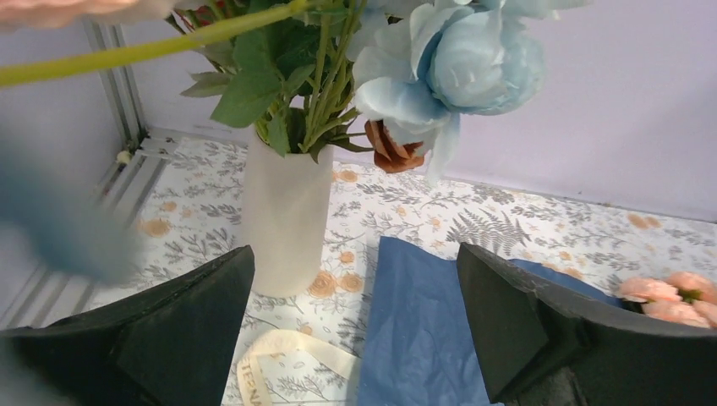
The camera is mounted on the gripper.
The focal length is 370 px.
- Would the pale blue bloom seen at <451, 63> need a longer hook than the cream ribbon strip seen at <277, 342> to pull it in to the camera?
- No.
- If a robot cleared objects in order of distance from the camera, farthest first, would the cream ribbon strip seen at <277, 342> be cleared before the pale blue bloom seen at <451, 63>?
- Yes.
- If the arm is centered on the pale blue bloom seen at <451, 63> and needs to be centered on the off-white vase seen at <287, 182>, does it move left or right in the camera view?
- Left.
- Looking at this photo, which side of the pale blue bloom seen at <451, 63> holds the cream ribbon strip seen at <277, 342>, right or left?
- Left.
